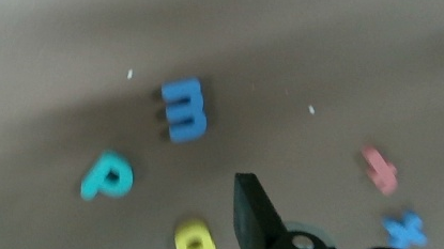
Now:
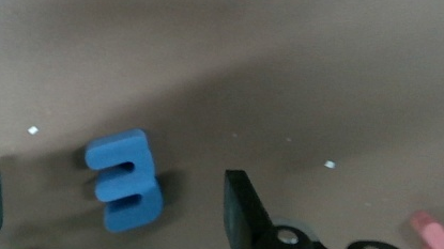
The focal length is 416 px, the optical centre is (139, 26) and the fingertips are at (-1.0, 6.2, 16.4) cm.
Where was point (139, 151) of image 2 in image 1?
[194, 91]
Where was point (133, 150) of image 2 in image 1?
[190, 90]
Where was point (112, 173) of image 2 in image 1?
[176, 105]
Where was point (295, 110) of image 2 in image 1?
[292, 73]
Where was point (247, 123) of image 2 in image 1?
[261, 79]
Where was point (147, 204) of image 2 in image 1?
[197, 125]
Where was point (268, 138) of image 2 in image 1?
[273, 89]
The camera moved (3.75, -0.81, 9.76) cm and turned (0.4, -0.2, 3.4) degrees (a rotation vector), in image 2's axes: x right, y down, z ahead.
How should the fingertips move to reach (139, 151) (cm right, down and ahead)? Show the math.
In image 1: (194, 91)
Lens distortion: small
Corrected for the turn = (194, 91) rotated by (-0.4, 0.2, -3.4) degrees = (199, 91)
Disparity in x = 199 - 139 = 60 px
Pixels from centre = 199 - 139 = 60 px
Depth = (focal length * move right - pixels from centre * move ahead) / disparity = (416 * 3.75 - 60 * 9.76) / 60 = (1560 - 585.6) / 60 = 974.4 / 60 = 16.2 cm
Right of the camera = (x - centre x) * depth / focal length = (139 - 139) * 16.2 / 416 = 0.0 cm
Down from the camera = (y - centre y) * depth / focal length = (151 - 26) * 16.2 / 416 = 4.9 cm
Offset = (right, down, depth) - fingertips = (0.0, 4.9, 16.2) - (-1.0, 6.2, 16.4) = (1.0, -1.3, -0.2) cm
Between the fingers? maybe
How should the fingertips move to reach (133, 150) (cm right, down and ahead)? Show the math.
In image 1: (190, 90)
Lens distortion: small
Corrected for the turn = (190, 90) rotated by (-0.4, 0.2, -3.4) degrees = (195, 90)
Disparity in x = 195 - 133 = 62 px
Pixels from centre = 195 - 139 = 56 px
Depth = (focal length * move right - pixels from centre * move ahead) / disparity = (416 * 3.75 - 56 * 9.76) / 62 = (1560 - 546.56) / 62 = 1013.44 / 62 = 16.3 cm
Right of the camera = (x - centre x) * depth / focal length = (133 - 139) * 16.3 / 416 = -0.2 cm
Down from the camera = (y - centre y) * depth / focal length = (150 - 26) * 16.3 / 416 = 4.9 cm
Offset = (right, down, depth) - fingertips = (-0.2, 4.9, 16.3) - (-1.0, 6.2, 16.4) = (0.8, -1.3, -0.1) cm
Between the fingers? maybe
